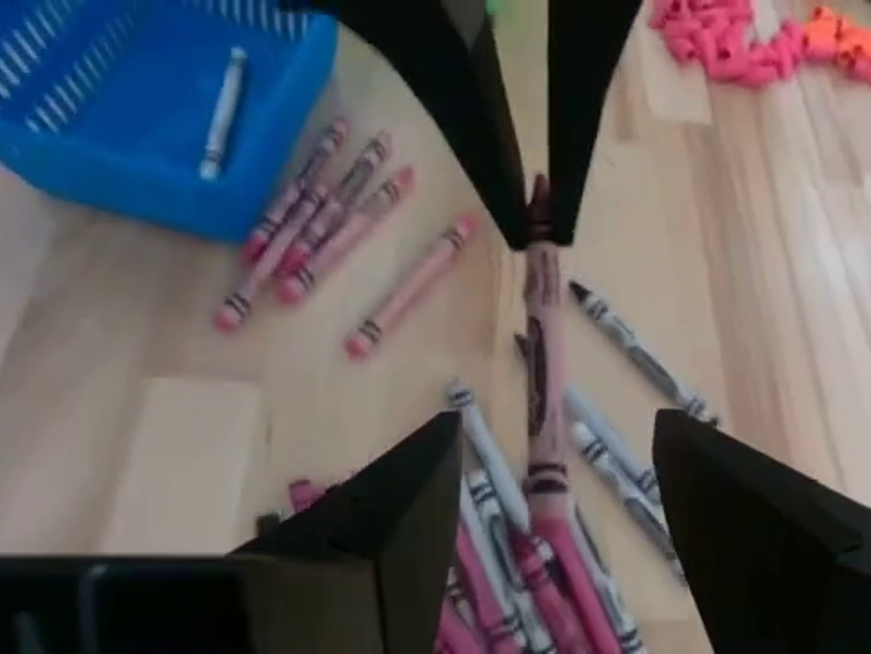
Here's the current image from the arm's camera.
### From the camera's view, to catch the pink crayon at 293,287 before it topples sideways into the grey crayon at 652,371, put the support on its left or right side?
Right

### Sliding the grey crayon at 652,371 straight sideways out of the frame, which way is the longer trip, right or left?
Left

